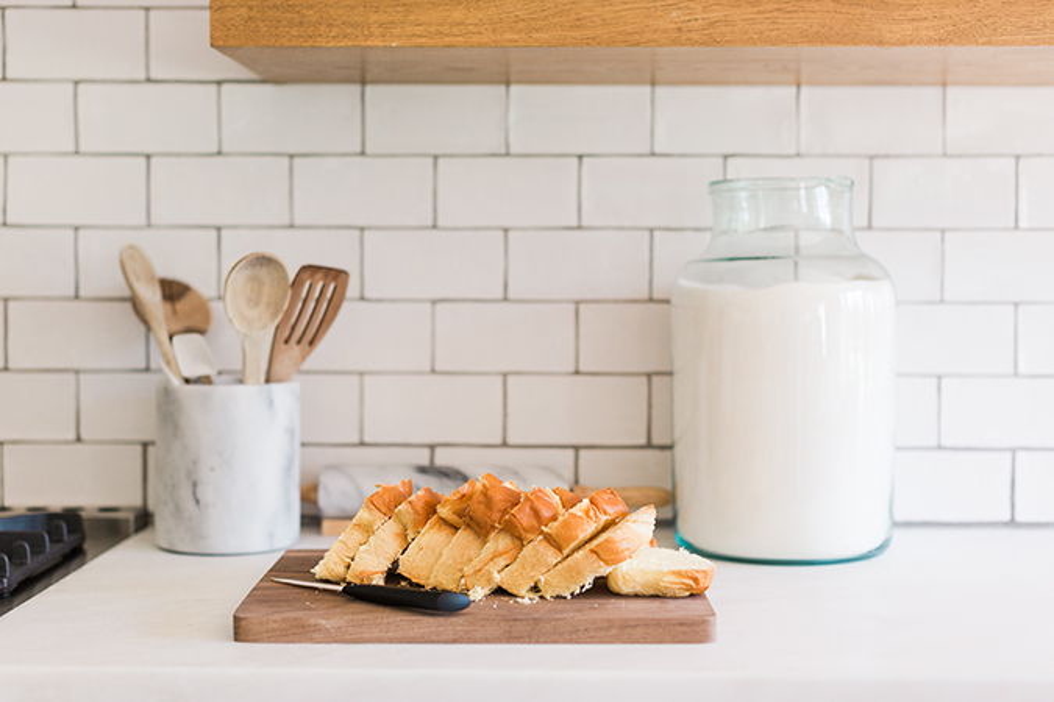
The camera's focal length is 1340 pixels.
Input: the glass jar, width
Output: approx. 0.20 meters
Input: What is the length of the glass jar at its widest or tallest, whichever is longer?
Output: approx. 0.36 meters
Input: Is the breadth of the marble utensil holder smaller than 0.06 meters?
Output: no
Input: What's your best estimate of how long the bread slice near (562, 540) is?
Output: approx. 0.12 meters
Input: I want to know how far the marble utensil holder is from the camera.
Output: approx. 1.29 meters
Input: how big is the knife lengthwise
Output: approx. 0.16 meters
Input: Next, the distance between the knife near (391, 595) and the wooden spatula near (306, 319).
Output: approx. 0.37 meters
